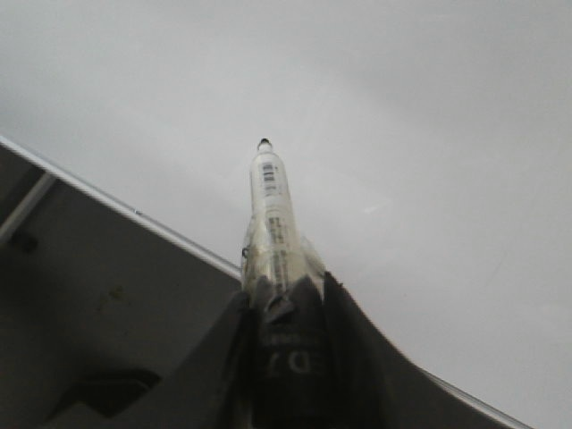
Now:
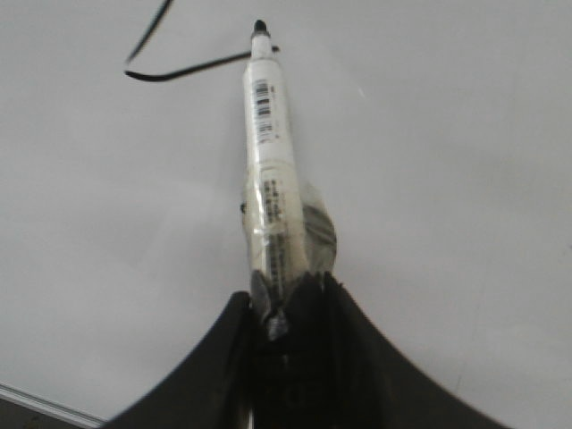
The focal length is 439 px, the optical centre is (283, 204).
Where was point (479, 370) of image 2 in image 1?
[516, 258]
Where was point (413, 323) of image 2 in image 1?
[477, 217]
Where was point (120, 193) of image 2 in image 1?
[296, 96]
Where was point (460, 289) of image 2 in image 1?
[517, 196]
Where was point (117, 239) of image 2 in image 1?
[283, 128]
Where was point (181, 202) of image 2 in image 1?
[337, 108]
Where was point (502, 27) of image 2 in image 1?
out of view
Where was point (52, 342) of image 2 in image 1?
[209, 197]
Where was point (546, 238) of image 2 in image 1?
out of view
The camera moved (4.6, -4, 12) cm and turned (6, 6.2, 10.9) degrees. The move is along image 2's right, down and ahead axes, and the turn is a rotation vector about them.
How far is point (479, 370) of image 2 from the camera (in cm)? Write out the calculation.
Match in image 1: (516, 258)
Lens distortion: small
Without the rotation = (516, 258) rotated by (-6, -6.2, -10.9) degrees = (471, 262)
Shift in y = 262 − 370 = -108 px
Pixels from centre = 262 − 204 = 58 px
Depth = (focal length × move down − pixels from centre × move ahead) ÷ shift = (439 × (-4) − 58 × 12) ÷ (-108) = (-1756 − 696) ÷ (-108) = -2452 ÷ (-108) = 22.7 cm
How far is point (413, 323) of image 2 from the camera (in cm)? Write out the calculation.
Match in image 1: (477, 217)
Lens distortion: small
Without the rotation = (477, 217) rotated by (-6, -6.2, -10.9) degrees = (427, 230)
Shift in y = 230 − 323 = -93 px
Pixels from centre = 230 − 204 = 26 px
Depth = (focal length × move down − pixels from centre × move ahead) ÷ shift = (439 × (-4) − 26 × 12) ÷ (-93) = (-1756 − 312) ÷ (-93) = -2068 ÷ (-93) = 22.2 cm
